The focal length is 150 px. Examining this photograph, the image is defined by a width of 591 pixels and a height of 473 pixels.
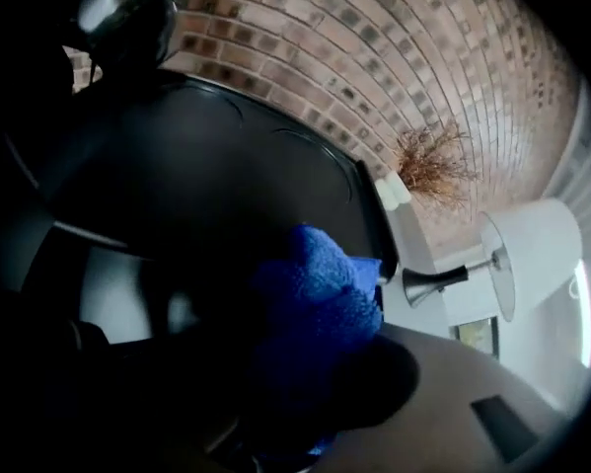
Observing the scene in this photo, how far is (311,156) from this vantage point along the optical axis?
0.14 metres

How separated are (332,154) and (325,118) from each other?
16.95 inches

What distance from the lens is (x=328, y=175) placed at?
0.15 m

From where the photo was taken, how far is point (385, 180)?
34.4cm

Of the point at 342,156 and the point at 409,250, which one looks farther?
the point at 409,250

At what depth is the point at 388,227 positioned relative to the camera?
11.6 cm

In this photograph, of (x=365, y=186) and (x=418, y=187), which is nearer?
(x=365, y=186)

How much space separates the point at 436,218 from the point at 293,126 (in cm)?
150.8

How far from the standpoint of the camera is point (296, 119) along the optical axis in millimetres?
119

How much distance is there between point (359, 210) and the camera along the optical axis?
135mm

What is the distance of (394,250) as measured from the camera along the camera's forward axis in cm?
11.2

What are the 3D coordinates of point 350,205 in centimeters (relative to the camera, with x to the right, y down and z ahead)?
(5.5, -3.1, 14.3)

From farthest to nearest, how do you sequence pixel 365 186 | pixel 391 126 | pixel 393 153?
1. pixel 393 153
2. pixel 391 126
3. pixel 365 186

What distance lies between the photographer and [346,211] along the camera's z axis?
0.453 ft

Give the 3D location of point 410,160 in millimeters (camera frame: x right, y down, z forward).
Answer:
(275, -185, 281)

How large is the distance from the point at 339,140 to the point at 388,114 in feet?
0.67

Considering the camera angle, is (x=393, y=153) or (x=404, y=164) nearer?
(x=404, y=164)

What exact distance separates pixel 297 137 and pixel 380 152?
1.995 ft

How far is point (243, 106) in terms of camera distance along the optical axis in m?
0.10

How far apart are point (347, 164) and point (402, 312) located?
288 millimetres

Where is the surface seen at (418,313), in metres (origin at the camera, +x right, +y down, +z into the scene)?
(0.306, 0.190, 0.278)

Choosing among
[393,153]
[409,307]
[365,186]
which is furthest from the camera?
[393,153]

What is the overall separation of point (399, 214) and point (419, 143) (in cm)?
25.5
